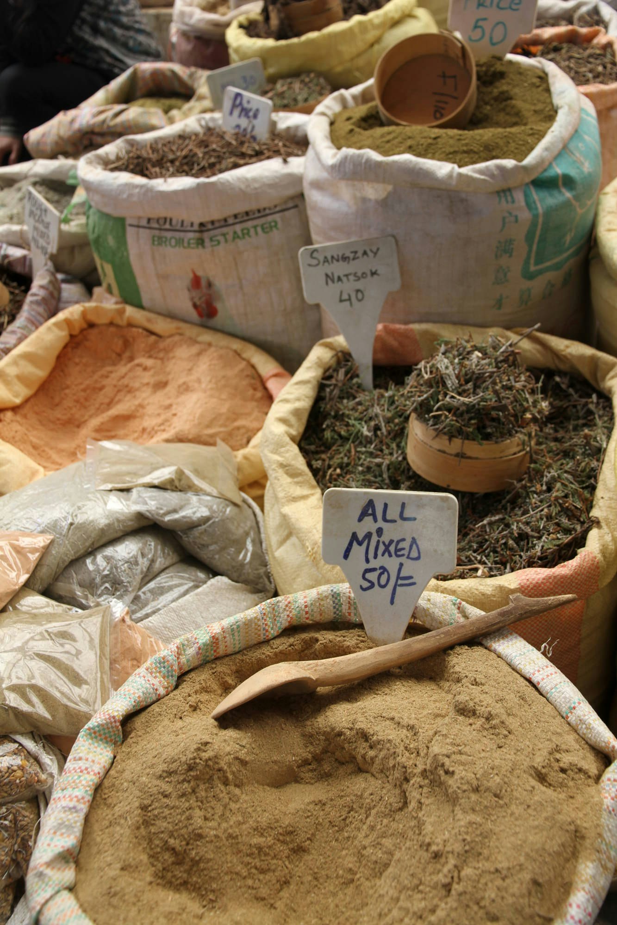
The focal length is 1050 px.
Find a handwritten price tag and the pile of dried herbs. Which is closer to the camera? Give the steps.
Handwritten price tag: at (388, 549), depth: about 99.8 cm
Pile of dried herbs: at (491, 518), depth: about 119.2 cm
Compare the depths: 99.8 < 119.2
Closer to the camera: handwritten price tag
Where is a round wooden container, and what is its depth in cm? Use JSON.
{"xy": [464, 459], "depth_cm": 117.7}
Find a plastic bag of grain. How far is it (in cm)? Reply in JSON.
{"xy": [468, 219], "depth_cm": 134.6}
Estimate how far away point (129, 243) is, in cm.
169.4
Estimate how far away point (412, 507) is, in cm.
98.2
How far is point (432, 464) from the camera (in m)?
1.20
